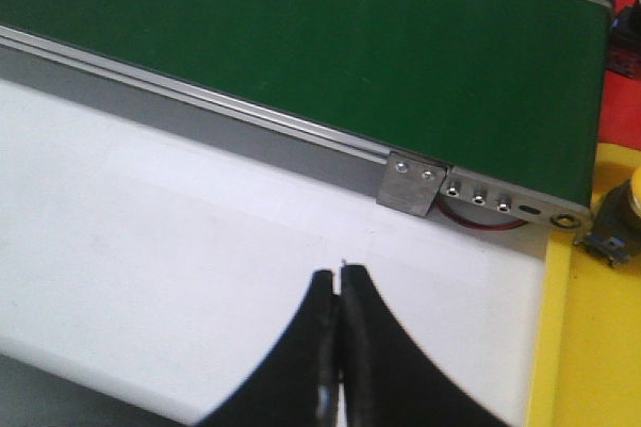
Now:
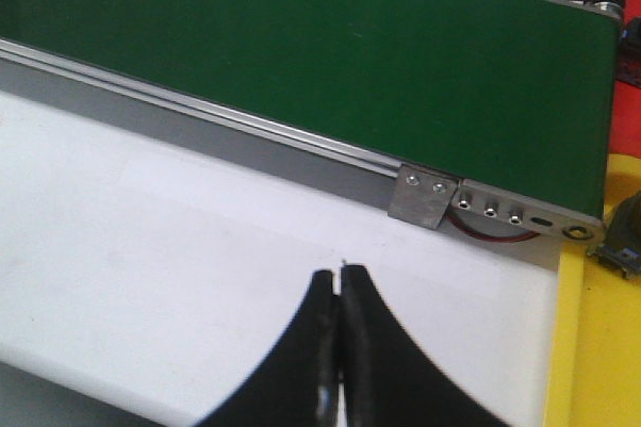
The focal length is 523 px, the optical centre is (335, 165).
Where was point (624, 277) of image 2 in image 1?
[610, 265]
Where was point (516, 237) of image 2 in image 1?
[504, 226]
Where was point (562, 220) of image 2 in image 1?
[550, 209]
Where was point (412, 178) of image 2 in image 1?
[401, 165]
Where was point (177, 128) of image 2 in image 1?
[163, 112]
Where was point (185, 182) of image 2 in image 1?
[172, 167]
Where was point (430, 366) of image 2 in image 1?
on the gripper
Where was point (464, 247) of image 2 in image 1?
[452, 235]
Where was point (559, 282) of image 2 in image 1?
[546, 270]
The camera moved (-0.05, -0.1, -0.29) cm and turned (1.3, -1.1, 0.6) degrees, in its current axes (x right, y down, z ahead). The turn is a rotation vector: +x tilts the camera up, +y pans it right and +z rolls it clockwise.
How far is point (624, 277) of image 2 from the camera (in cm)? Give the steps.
Same point in image 1: (610, 265)
Lens distortion: small
With the camera's turn undone = (610, 265) rotated by (-1.3, 1.1, -0.6) degrees = (625, 275)
Shift in y = 275 - 277 = -2 px, too small to triangulate
Depth ≈ 33.4 cm
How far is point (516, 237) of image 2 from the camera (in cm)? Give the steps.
Same point in image 1: (504, 226)
Lens distortion: small
With the camera's turn undone = (504, 226) rotated by (-1.3, 1.1, -0.6) degrees = (516, 237)
Shift in x = 516 - 516 = 0 px, too small to triangulate
Depth ≈ 34.5 cm
